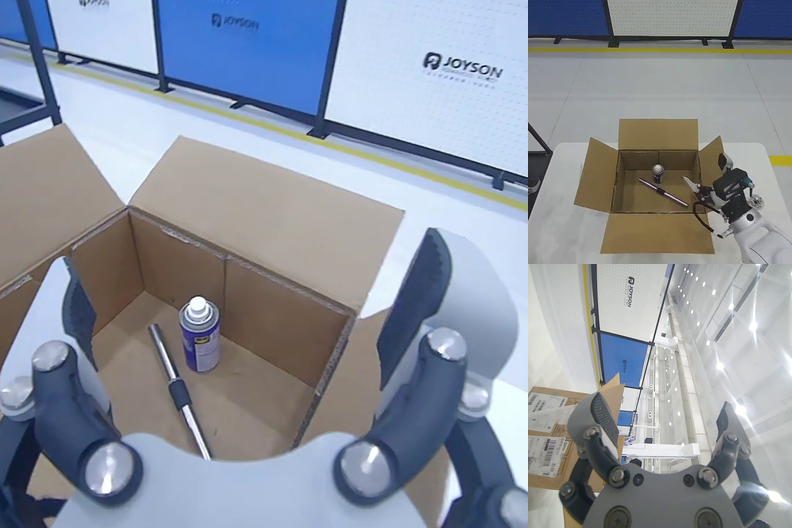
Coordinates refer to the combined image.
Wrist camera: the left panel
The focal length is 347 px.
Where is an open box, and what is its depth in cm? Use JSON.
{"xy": [295, 313], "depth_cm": 36.1}
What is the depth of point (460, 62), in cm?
186.9
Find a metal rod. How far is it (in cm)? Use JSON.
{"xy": [176, 384], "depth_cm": 39.0}
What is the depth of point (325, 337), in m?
0.357
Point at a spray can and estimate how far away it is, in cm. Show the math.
Position in the image: (199, 339)
Edge pixels: (181, 335), (220, 334)
Span in the image = √((220 - 181)² + (335 - 334)²) = 39 px
Actual span ≈ 3.9 cm
Depth = focal length · actual span / span in the image = 347 · 3.9 / 39 = 34.7 cm
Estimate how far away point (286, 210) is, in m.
0.370
